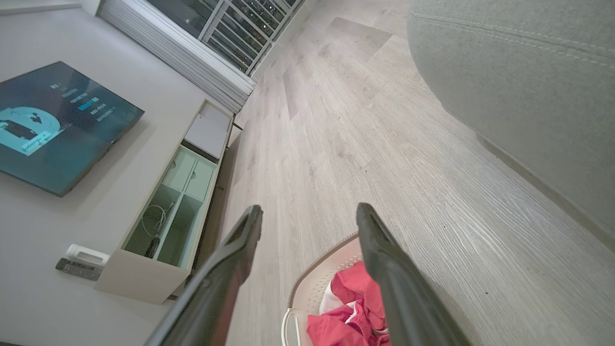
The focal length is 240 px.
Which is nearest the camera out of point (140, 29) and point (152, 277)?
Point (152, 277) is nearer the lens.

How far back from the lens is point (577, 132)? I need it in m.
It's roughly 0.19 m from the lens.

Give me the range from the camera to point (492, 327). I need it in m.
Maybe 0.39 m.

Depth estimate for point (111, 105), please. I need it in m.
Depth: 2.10 m.

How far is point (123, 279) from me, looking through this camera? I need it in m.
I'd say 1.23 m.

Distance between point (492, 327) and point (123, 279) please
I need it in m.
Close to 1.55 m.

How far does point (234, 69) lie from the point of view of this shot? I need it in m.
The depth is 3.76 m.

